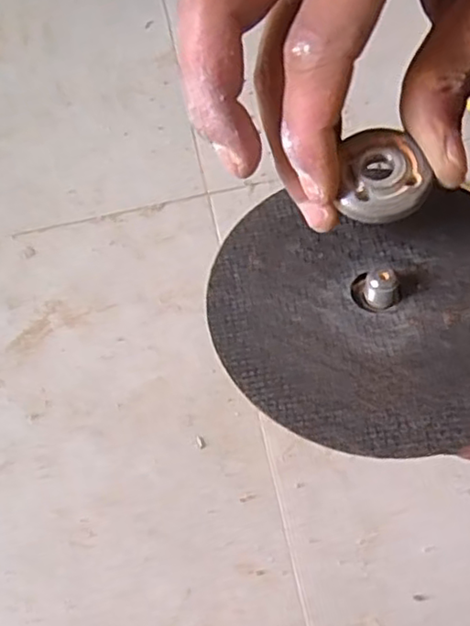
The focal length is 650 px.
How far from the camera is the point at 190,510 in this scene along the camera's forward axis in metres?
0.399

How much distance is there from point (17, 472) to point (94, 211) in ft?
0.577

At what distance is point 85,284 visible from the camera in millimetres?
429

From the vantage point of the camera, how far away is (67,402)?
412 millimetres

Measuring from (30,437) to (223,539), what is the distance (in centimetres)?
13.4

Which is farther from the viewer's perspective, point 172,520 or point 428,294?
point 172,520

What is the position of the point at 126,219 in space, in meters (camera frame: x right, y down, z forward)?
(-0.073, -0.063, 0.438)

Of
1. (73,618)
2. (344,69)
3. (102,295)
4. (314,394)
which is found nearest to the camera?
(344,69)

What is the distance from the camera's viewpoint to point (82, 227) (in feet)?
1.436

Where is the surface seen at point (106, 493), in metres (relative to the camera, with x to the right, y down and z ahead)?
(-0.079, 0.110, 0.400)

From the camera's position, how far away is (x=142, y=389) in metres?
0.413

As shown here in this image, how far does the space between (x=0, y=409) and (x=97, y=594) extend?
0.127 m

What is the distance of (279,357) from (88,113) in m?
0.323

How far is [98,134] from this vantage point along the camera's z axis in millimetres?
451

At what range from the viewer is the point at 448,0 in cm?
18.0

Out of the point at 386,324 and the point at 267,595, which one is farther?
the point at 267,595

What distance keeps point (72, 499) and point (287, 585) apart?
13.8cm

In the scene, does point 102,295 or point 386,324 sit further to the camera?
point 102,295

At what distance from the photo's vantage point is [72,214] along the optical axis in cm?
44.0

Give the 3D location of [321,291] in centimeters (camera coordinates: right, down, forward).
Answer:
(2.7, -0.7, 20.6)

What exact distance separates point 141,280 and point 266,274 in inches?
9.05

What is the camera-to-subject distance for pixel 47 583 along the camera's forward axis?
388 millimetres

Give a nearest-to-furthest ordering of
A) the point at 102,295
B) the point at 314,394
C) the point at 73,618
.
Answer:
the point at 314,394 < the point at 73,618 < the point at 102,295
